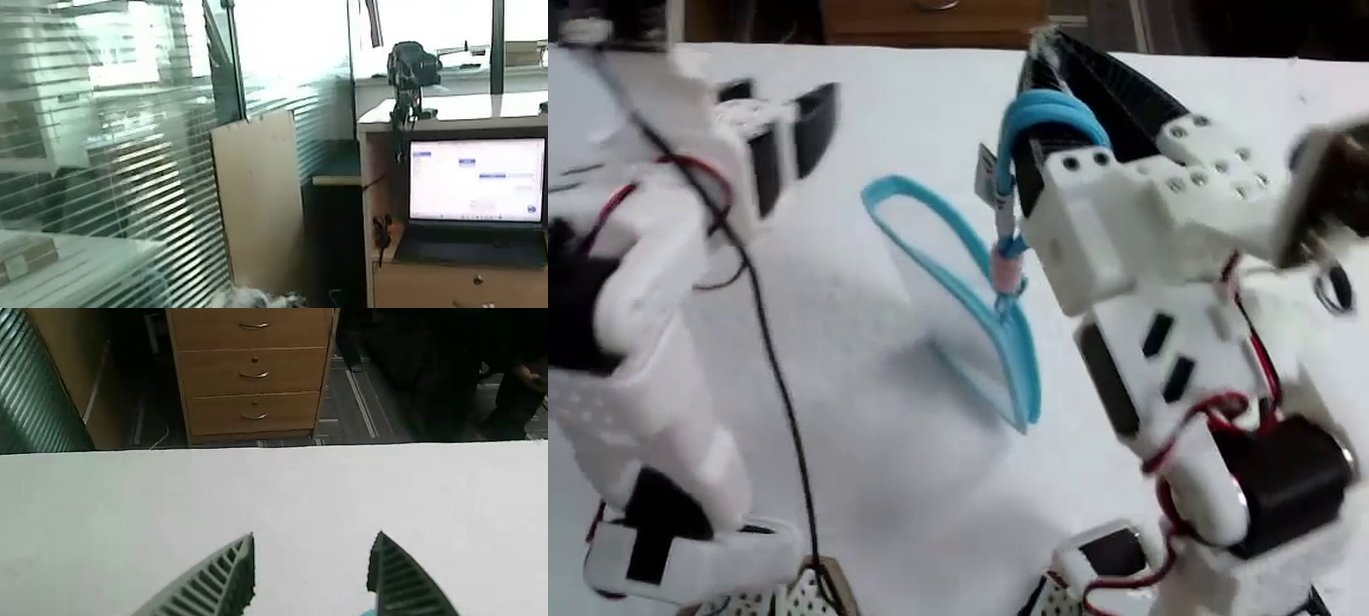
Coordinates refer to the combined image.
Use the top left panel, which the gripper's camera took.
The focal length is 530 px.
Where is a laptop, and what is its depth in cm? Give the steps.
Position in the image: (476, 191)
Endpoints: (409, 203), (541, 203)
Apparent size = 541 - 409 = 132 px
Actual size ≈ 33.0 cm
Distance from the camera = focal length * actual size / apparent size = 530 * 33.0 / 132 = 132.5 cm
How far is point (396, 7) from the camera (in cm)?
225.5
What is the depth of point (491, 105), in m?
1.282
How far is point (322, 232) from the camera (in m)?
1.869
